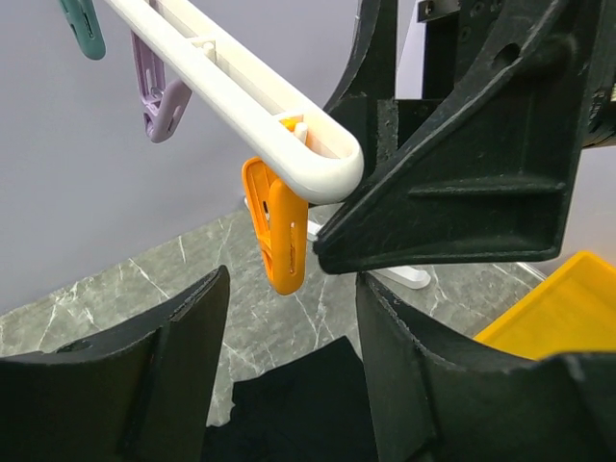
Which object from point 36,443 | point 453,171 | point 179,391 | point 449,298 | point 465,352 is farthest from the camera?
point 449,298

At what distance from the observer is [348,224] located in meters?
0.113

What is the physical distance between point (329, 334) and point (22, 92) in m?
0.498

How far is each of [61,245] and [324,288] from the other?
0.409 meters

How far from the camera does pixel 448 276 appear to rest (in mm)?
678

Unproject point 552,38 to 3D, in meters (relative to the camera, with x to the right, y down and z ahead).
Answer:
(0.069, -0.055, 0.104)

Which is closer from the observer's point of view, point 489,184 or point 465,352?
point 465,352

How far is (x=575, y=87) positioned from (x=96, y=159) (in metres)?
0.552

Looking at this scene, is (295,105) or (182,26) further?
(182,26)

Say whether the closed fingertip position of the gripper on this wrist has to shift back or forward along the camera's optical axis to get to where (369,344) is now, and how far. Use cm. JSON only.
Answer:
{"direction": "back", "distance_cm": 3.3}

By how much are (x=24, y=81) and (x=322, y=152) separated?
464 millimetres

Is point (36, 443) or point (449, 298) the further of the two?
point (449, 298)

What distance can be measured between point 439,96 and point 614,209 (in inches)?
24.46

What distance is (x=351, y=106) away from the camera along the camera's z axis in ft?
0.595

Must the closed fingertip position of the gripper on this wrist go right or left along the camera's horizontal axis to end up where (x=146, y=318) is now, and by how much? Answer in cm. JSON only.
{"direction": "left", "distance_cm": 3.4}

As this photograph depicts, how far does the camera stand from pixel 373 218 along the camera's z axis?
115 mm

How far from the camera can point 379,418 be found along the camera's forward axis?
0.334 feet

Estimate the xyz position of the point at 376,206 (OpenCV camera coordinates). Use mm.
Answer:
(21, -8, 114)

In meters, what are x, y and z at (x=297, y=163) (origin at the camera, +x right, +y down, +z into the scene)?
(-0.002, -0.020, 0.106)

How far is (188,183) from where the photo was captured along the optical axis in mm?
636

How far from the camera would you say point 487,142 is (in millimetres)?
118

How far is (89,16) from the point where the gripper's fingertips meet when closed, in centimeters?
22.3

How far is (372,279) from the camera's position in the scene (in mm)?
130

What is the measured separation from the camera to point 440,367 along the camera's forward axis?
0.186ft

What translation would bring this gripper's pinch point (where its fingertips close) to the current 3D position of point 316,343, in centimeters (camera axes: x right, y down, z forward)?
(2.0, 14.6, 41.2)

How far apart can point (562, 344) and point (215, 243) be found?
60.2cm

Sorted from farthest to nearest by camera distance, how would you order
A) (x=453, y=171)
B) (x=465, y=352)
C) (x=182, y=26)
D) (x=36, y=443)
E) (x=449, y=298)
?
(x=449, y=298) → (x=182, y=26) → (x=453, y=171) → (x=465, y=352) → (x=36, y=443)
